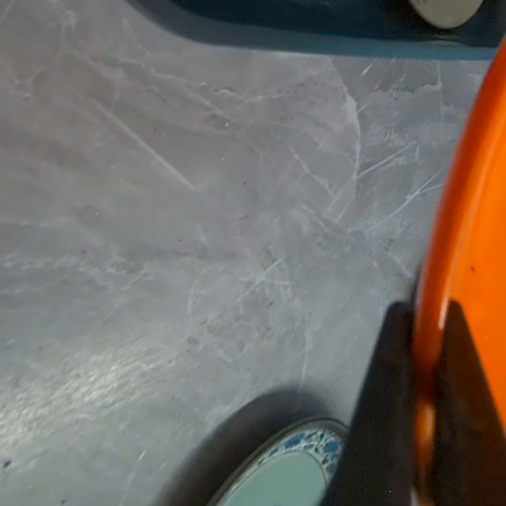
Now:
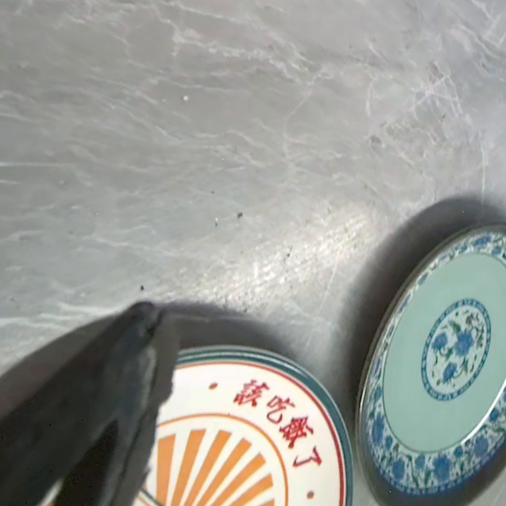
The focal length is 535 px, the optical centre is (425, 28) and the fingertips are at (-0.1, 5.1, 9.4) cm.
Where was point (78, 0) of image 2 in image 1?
out of view
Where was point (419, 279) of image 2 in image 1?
[226, 496]
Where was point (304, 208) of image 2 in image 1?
[94, 439]
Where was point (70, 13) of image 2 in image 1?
out of view
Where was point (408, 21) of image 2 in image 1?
[247, 206]
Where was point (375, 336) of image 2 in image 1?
out of view
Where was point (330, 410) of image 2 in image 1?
out of view
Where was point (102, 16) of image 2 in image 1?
out of view
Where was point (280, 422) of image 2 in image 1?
out of view
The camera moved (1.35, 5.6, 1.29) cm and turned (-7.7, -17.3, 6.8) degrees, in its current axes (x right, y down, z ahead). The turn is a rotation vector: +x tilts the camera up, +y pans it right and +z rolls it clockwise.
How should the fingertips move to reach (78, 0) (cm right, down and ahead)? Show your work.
In image 1: out of view, so can't triangulate
Depth ≈ 19.8 cm
Right of the camera = (x - centre x) × depth / focal length = (78 - 425) × 19.8 / 535 = -12.8 cm
Down from the camera = (y - centre y) × depth / focal length = (0 - 28) × 19.8 / 535 = -1.0 cm
Offset = (right, down, depth) - fingertips = (-12.8, -1.0, 19.8) - (-0.1, 5.1, 9.4) = (-12.7, -6.1, 10.4) cm
Between the fingers? no
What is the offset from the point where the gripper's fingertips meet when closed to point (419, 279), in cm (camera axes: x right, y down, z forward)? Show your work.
In image 1: (226, 496)
Lens distortion: small, but non-square pixels can throw off triangulation
Depth ≈ 28.8 cm
Right of the camera ≈ -0.3 cm
Down from the camera ≈ 12.7 cm
Offset = (right, down, depth) - fingertips = (-0.3, 12.7, 28.8) - (-0.1, 5.1, 9.4) = (-0.2, 7.6, 19.4) cm
Between the fingers? no
